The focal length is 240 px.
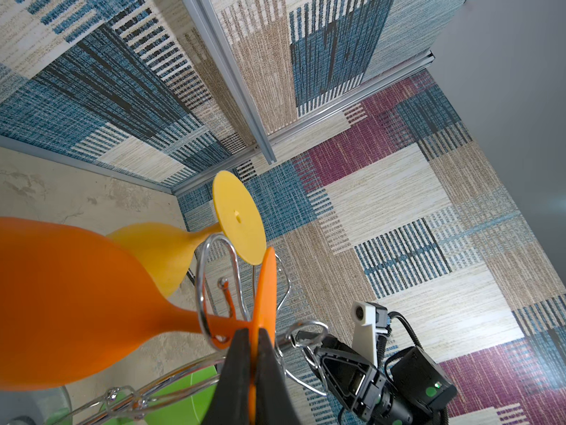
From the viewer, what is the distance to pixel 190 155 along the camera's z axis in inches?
28.05

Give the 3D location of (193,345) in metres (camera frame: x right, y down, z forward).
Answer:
(-0.239, 0.329, 0.611)

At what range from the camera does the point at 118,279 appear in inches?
4.44

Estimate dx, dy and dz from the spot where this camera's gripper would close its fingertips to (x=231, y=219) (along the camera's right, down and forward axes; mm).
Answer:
(-26, -44, 80)

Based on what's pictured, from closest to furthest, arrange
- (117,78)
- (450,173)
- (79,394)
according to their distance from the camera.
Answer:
1. (79,394)
2. (117,78)
3. (450,173)

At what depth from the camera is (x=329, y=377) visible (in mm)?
357

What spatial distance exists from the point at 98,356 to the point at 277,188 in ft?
2.463

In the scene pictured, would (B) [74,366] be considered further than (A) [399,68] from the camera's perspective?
No

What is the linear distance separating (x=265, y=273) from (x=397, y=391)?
429mm

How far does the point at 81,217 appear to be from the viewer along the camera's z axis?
1.355ft

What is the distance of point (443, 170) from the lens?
2.561 feet

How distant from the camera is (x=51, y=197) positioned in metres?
0.369

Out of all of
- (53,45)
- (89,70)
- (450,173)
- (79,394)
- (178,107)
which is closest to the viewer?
(53,45)

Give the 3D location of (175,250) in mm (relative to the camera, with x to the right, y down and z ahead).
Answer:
(-93, 31, 195)

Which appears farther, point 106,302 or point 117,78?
point 117,78

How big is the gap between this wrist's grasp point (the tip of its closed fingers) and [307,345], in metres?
0.357

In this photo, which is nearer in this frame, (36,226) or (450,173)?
(36,226)

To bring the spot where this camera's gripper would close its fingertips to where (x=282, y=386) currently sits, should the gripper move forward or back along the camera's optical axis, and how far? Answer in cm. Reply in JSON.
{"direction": "back", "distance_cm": 2.5}

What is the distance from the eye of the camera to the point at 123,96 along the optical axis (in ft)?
1.338

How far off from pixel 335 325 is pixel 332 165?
0.480 meters

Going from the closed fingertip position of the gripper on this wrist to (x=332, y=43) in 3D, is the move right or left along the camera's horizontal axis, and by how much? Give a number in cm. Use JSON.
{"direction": "right", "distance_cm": 12.1}

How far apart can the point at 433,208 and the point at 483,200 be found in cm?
12.4

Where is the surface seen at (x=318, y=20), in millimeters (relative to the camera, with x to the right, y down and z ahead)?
(65, -343, 459)

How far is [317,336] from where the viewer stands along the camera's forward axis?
1.382 feet

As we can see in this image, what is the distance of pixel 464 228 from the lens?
0.764 meters

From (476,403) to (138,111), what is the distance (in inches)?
43.47

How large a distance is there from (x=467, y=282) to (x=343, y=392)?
593 mm
